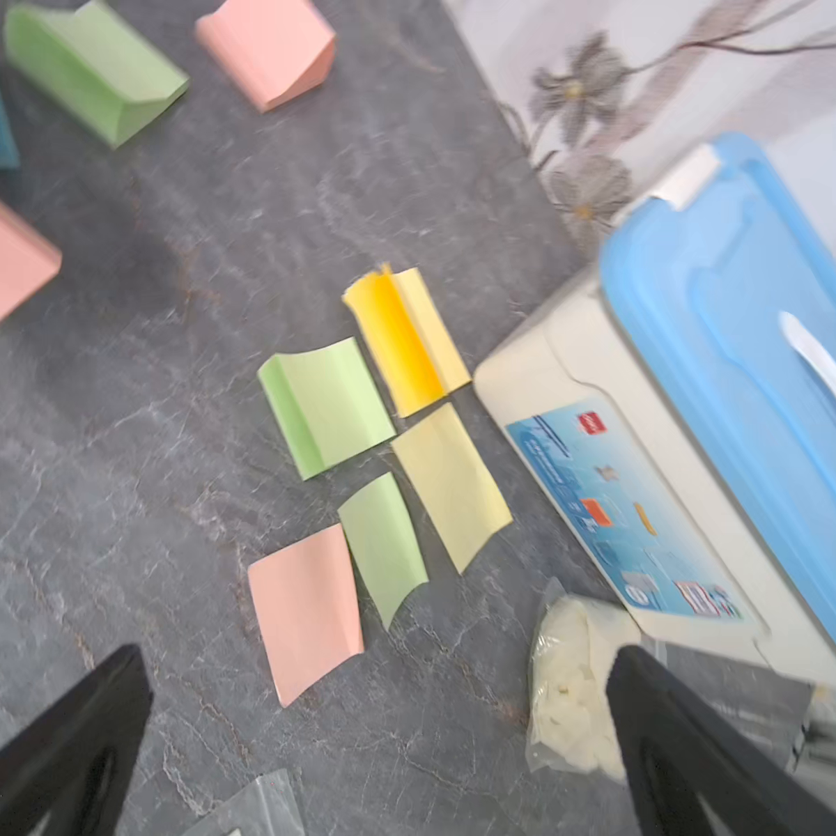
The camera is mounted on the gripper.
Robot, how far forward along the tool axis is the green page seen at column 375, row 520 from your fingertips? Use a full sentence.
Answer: In the pointing direction, the distance still to close between the jaws and the green page seen at column 375, row 520 is 19.7 cm.
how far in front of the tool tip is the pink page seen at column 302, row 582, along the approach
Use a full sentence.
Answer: Along where the gripper points, the separation between its tips and the pink page seen at column 302, row 582 is 15.6 cm.
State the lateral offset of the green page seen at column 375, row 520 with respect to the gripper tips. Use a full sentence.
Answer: To be in line with the green page seen at column 375, row 520, the fingertips should slide 0.2 cm to the left.
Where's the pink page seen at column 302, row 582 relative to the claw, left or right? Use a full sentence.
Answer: The pink page seen at column 302, row 582 is positioned to the gripper's left.
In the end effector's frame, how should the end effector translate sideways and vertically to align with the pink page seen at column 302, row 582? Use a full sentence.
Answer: The sideways and vertical offset from the gripper's axis to the pink page seen at column 302, row 582 is 4.8 cm to the left and 13.7 cm down.
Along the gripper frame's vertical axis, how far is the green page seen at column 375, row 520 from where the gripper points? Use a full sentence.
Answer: The up/down move of the end effector in its own frame that lines it up with the green page seen at column 375, row 520 is 12.5 cm down.
